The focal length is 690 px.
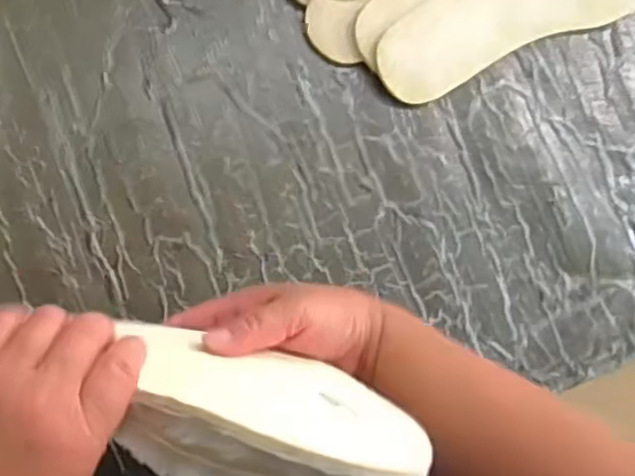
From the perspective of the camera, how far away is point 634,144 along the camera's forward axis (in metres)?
0.577

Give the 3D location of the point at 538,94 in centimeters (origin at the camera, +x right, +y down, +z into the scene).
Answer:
(16.5, -11.1, 56.3)

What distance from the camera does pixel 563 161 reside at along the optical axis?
0.561 metres

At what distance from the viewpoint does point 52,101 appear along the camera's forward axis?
1.565 ft

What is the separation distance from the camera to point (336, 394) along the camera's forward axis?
366mm

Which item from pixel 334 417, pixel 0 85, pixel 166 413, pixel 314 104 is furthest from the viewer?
pixel 314 104

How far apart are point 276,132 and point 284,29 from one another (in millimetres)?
80

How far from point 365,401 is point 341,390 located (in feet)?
0.044

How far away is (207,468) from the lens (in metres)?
0.320

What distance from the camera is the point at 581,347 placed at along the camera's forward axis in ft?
1.780

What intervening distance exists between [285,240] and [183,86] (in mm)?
137

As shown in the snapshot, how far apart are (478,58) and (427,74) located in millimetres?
45

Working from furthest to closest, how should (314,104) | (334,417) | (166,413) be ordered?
(314,104), (334,417), (166,413)

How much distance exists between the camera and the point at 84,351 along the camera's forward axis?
0.308 meters

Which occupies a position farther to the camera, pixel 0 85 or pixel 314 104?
pixel 314 104

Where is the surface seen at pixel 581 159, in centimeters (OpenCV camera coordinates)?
(19.8, -6.0, 56.8)

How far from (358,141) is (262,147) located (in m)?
0.074

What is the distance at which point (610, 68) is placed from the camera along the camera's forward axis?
576mm

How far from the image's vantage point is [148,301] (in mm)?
479

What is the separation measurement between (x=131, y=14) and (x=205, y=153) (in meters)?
0.119

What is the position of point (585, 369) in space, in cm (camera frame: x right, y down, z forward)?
(19.2, 9.6, 54.1)
